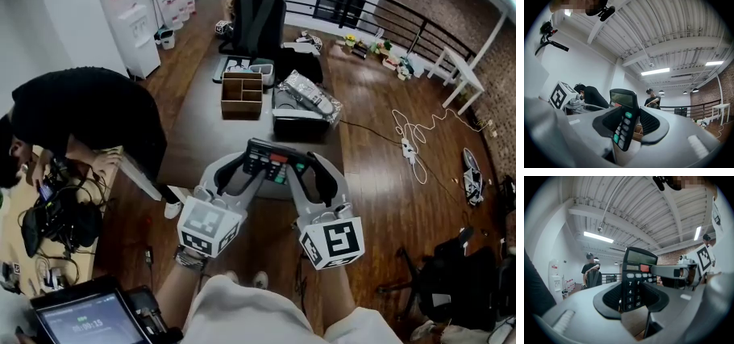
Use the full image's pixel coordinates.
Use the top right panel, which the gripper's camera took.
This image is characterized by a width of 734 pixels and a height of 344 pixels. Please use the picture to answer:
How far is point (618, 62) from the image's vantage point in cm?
201.6

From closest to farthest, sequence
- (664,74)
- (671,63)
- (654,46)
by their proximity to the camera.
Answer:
(654,46) < (671,63) < (664,74)

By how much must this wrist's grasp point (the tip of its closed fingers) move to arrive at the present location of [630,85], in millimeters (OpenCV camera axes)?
(33, 93, 2809)

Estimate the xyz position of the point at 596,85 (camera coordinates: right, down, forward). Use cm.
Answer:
(-116.7, 9.6, 149.9)

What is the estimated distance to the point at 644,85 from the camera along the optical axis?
4208 mm

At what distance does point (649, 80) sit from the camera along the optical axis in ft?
13.60

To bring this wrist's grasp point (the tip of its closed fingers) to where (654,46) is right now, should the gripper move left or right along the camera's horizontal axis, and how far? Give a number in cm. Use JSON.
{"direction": "right", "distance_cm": 77.1}

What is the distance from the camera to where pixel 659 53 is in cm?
124.4

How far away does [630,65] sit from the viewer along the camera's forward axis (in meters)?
2.58

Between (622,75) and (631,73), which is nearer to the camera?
(622,75)

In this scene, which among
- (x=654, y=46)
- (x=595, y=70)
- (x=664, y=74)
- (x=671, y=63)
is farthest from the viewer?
(x=664, y=74)

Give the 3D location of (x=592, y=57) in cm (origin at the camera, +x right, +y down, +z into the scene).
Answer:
(-135.2, -90.3, 141.1)

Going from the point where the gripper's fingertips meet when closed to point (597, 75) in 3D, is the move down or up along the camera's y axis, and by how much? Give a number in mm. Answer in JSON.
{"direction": "up", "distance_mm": 328}

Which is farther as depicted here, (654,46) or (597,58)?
(597,58)

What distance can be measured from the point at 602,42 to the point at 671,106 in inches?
172.37

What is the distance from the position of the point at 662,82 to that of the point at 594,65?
4959mm

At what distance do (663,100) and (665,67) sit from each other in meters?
5.18

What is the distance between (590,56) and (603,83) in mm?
1117

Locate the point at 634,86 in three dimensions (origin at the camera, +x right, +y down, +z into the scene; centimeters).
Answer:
(26.2, 22.3, 317.0)

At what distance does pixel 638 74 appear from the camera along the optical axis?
335.5 centimetres

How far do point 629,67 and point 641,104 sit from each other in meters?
2.88

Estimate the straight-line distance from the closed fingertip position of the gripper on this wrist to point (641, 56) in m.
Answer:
1.74

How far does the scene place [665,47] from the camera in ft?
3.39

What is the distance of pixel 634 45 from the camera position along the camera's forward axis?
148.4cm

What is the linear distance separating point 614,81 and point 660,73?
2.63 meters

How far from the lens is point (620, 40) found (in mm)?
1355
